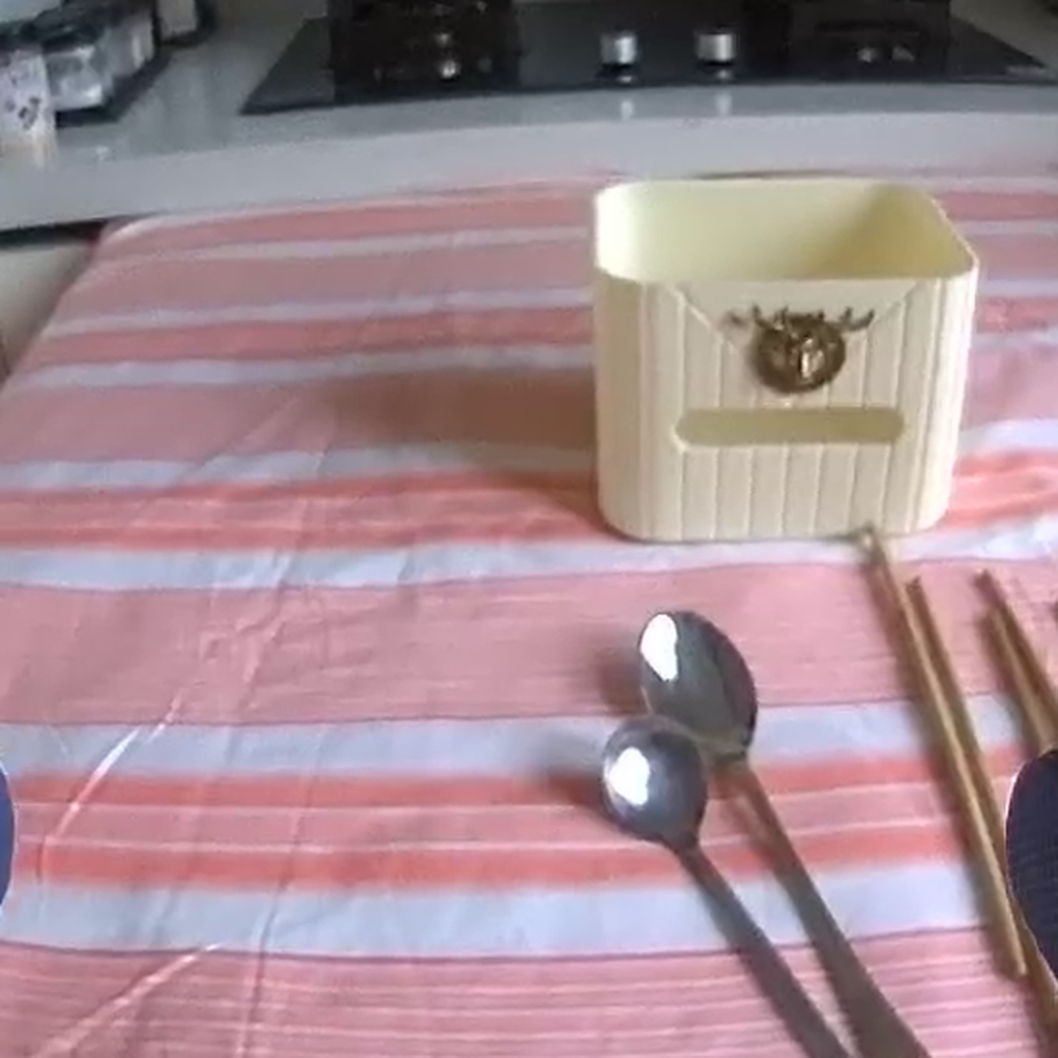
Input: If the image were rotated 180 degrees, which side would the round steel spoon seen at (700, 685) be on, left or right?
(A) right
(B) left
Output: (B) left
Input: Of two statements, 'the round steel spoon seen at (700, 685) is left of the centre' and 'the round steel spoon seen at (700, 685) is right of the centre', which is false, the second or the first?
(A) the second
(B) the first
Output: (B) the first
